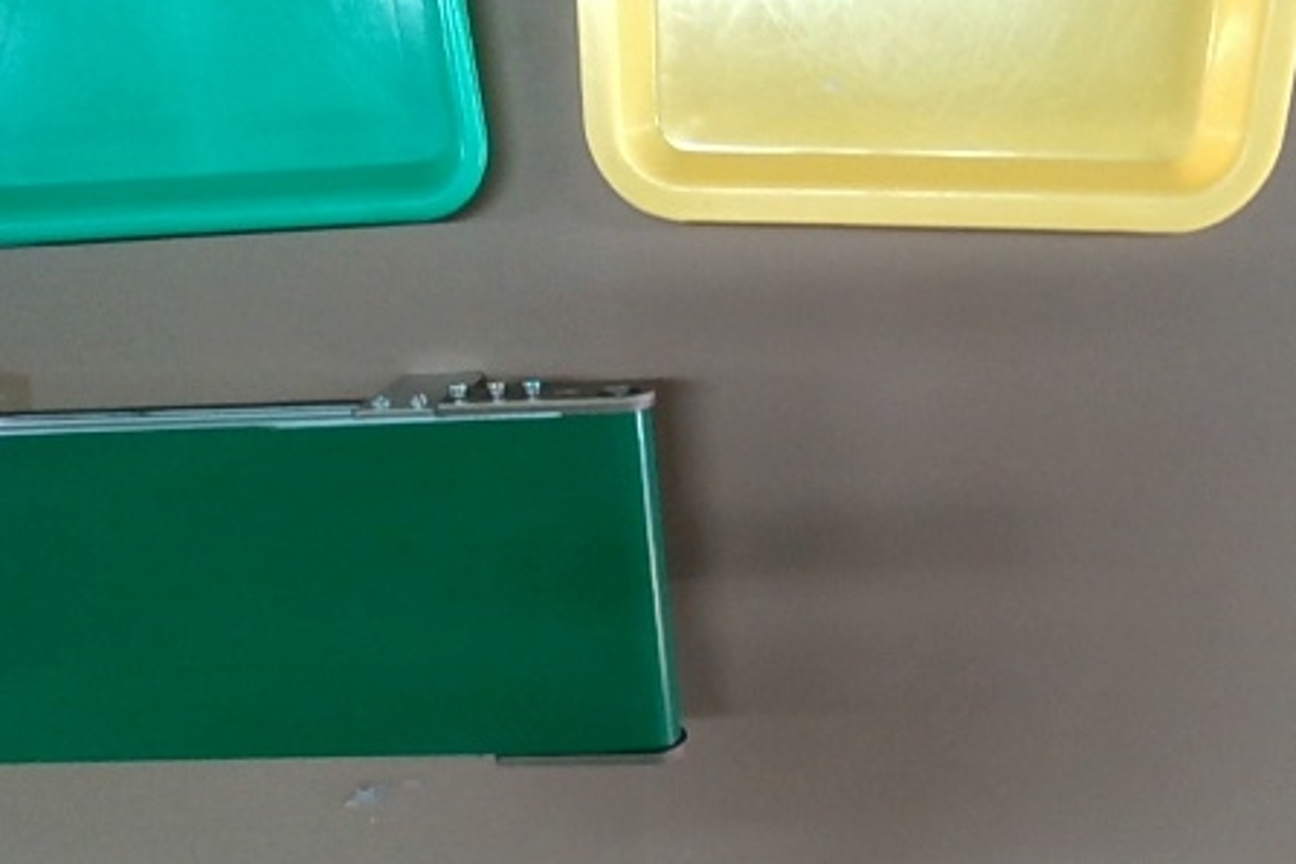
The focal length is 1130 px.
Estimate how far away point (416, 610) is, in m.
0.461
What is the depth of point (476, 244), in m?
0.471
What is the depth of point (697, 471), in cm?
50.7
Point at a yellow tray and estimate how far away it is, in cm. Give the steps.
Pixel: (937, 50)
Endpoints: (584, 53), (1294, 53)
Size in pixels = 1294 − 584 = 710 px
Actual size ≈ 26.1 cm
Distance from the camera = focal length × actual size ÷ size in pixels = 1130 × 26.1 ÷ 710 = 41.5 cm
